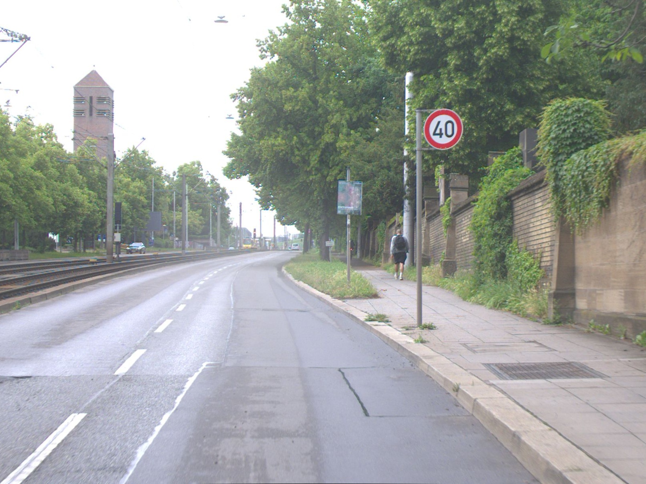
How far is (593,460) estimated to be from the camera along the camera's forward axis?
8.17m

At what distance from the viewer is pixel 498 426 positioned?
1024 centimetres

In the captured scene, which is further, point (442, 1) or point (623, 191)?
point (442, 1)

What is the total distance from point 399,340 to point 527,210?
895 cm

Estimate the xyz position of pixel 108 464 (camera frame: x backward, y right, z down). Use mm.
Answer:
(-8795, -1367, 1408)

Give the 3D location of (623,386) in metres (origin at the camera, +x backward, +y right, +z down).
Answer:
(-11.76, 2.55, 1.21)

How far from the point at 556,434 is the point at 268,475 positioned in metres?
2.02

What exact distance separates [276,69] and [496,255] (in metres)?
52.5

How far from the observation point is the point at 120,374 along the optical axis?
1407 centimetres

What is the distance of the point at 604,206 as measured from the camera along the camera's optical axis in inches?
730

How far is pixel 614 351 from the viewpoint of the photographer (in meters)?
15.1

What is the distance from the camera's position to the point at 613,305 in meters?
18.4

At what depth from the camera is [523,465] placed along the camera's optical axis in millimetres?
8939

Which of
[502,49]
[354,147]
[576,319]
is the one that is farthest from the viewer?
[354,147]

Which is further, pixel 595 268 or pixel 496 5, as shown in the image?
pixel 496 5

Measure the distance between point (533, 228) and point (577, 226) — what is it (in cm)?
526

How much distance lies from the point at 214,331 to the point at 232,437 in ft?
32.4

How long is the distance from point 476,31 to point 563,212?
2165 centimetres

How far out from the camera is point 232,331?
19.8 m

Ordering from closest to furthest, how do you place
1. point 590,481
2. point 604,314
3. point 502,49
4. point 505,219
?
point 590,481
point 604,314
point 505,219
point 502,49

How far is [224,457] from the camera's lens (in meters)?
8.95

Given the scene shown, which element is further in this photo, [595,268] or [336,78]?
[336,78]

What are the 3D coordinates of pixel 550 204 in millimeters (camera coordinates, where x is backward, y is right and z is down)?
(-23759, 3906, -639)
